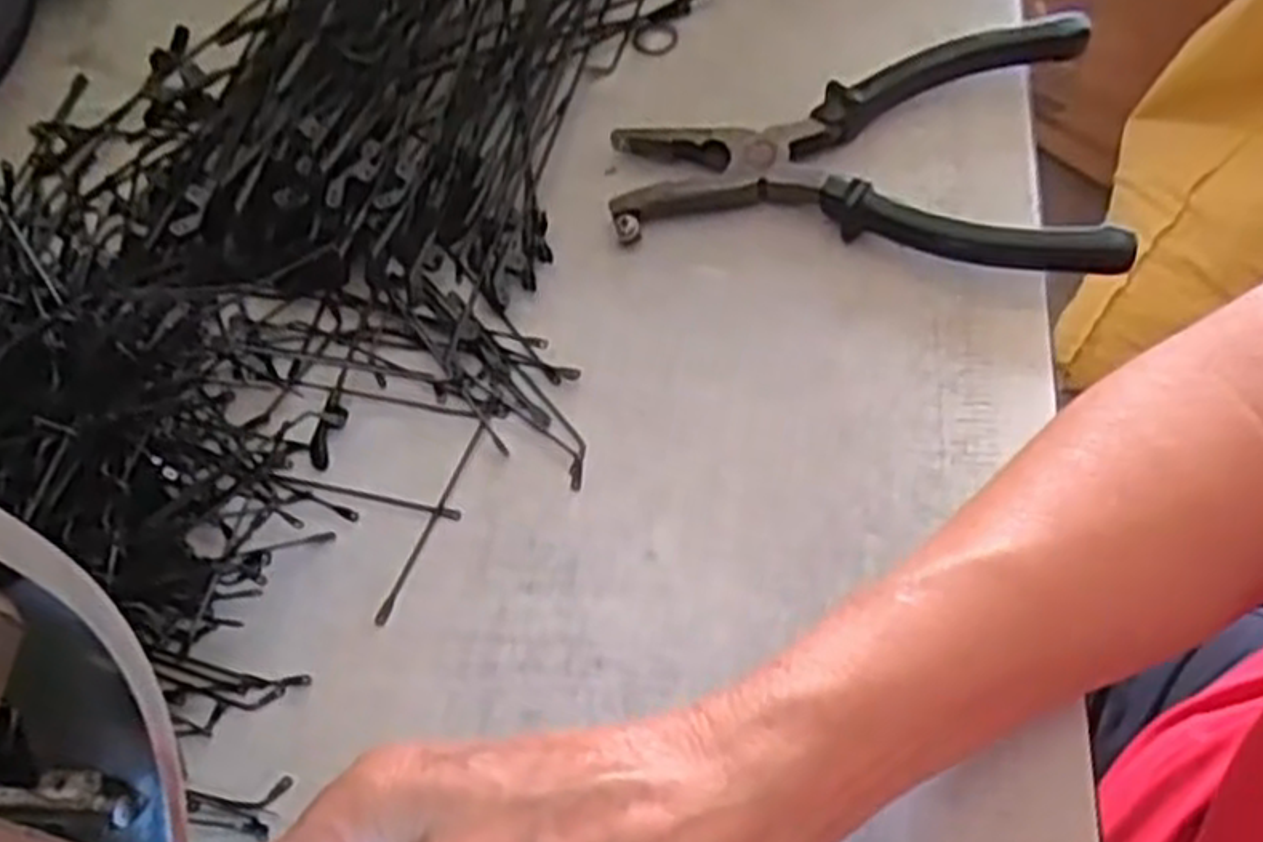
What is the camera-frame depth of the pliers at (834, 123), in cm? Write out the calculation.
Edge pixels: (612, 147), (1090, 40)
Real span across the line of sight ≈ 17.4 cm
Apparent span = sqrt((1090 - 612)^2 + (147 - 40)^2) = 490 px
Focal length ≈ 1120 px
Distance from the camera = focal length * real span / apparent span = 1120 * 17.4 / 490 = 39.8 cm
